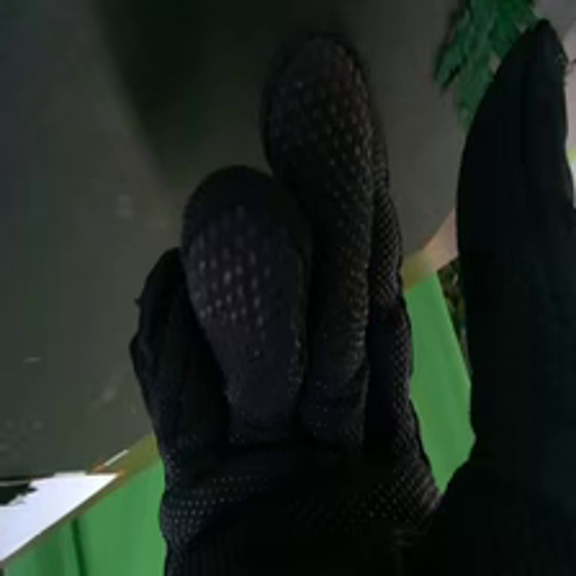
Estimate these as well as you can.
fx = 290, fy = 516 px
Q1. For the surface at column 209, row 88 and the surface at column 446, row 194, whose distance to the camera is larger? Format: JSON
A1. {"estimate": "surface at column 446, row 194"}

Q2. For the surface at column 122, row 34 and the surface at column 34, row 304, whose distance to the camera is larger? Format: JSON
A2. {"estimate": "surface at column 34, row 304"}

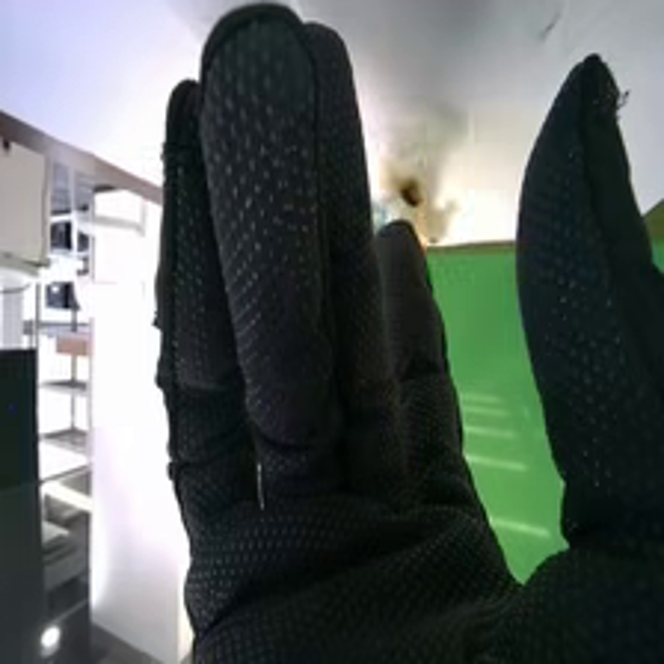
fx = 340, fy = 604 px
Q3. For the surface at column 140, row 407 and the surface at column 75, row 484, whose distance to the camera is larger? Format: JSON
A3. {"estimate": "surface at column 75, row 484"}

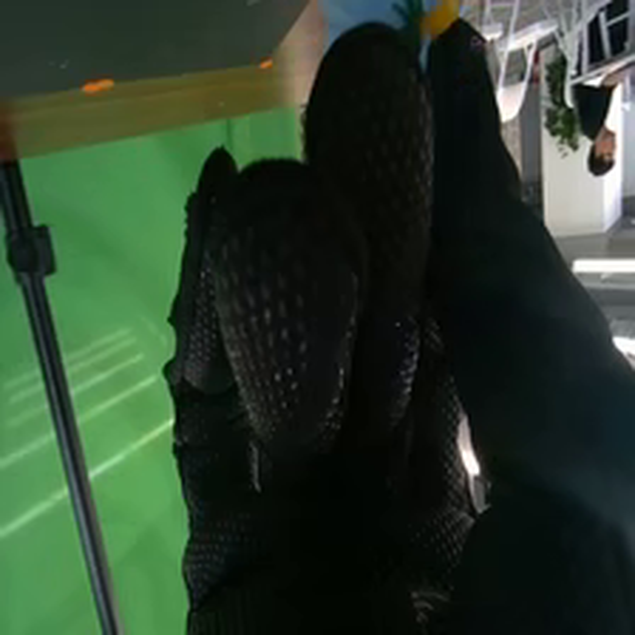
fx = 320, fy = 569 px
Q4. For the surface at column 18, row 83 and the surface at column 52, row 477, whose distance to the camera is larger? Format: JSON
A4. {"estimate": "surface at column 52, row 477"}

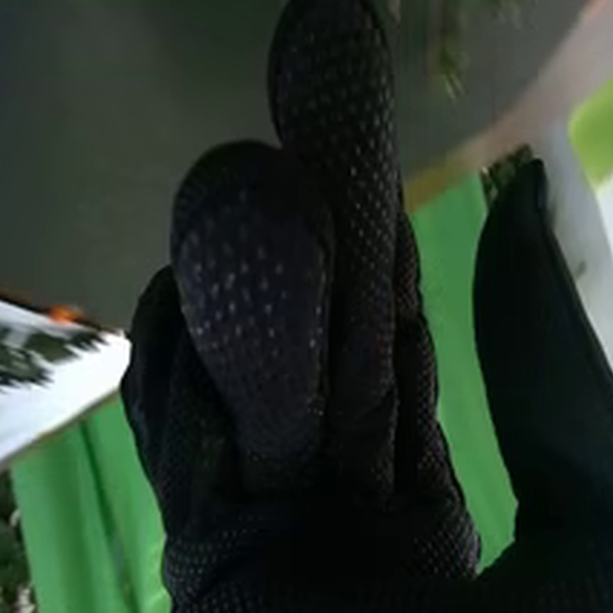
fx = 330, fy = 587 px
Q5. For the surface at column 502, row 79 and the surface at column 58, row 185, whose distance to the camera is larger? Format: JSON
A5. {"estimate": "surface at column 502, row 79"}

